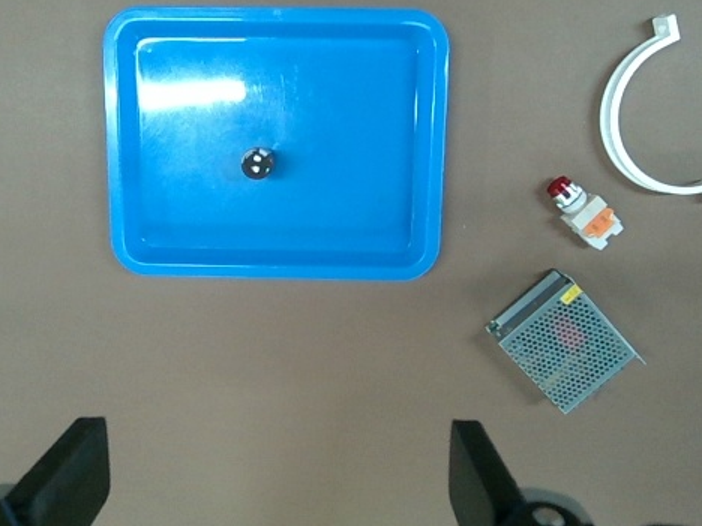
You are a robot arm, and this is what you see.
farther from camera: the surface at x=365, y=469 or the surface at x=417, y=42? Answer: the surface at x=365, y=469
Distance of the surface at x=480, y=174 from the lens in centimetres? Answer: 61.0 cm
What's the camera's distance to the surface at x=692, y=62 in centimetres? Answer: 59.7 cm
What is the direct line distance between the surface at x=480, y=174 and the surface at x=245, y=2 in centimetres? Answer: 29.7 cm
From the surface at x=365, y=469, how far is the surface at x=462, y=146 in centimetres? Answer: 37.8 cm
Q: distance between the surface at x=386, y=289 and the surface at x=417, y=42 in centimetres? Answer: 25.6 cm
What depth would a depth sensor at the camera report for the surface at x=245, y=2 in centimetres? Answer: 56.0 cm
